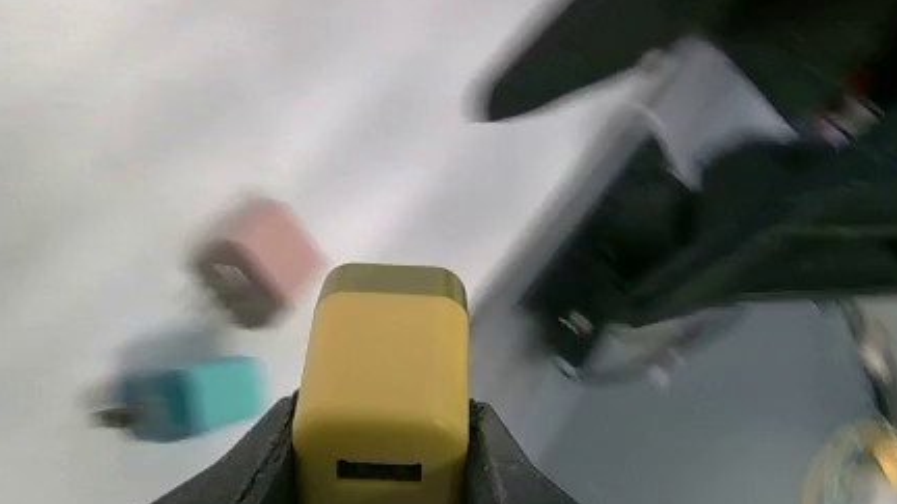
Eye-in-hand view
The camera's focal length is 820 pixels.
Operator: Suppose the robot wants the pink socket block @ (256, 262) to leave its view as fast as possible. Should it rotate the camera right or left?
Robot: right
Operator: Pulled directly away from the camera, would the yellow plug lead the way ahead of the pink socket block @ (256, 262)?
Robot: no
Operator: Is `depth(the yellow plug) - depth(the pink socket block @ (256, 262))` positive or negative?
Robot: negative
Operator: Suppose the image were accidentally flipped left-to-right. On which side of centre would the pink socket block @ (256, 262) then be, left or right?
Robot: right
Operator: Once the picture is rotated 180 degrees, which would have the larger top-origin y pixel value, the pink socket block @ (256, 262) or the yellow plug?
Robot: the pink socket block
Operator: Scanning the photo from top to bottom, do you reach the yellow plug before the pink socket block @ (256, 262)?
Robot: no
